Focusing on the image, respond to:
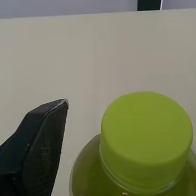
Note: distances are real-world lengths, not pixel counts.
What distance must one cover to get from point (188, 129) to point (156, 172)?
0.051 ft

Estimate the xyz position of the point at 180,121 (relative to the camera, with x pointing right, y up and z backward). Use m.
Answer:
(0.025, -0.007, -0.064)

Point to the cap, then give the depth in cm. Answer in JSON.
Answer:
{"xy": [145, 130], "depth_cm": 6.4}

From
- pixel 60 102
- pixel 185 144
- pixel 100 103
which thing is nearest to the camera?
pixel 185 144

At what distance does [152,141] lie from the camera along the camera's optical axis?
2.41 inches

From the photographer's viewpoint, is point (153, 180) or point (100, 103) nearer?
point (153, 180)

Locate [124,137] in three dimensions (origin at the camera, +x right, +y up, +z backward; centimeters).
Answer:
(0.8, -1.1, -6.3)

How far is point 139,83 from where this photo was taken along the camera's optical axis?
30.7 cm

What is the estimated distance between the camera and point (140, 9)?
619 mm

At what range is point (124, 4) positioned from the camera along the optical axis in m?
0.615

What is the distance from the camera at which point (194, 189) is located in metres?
0.077

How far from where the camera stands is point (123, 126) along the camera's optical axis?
0.214 ft

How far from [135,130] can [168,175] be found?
0.053 ft

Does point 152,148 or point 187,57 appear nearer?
point 152,148

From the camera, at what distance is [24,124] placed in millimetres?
73

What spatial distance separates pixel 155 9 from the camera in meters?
0.615

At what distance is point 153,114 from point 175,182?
0.024 metres
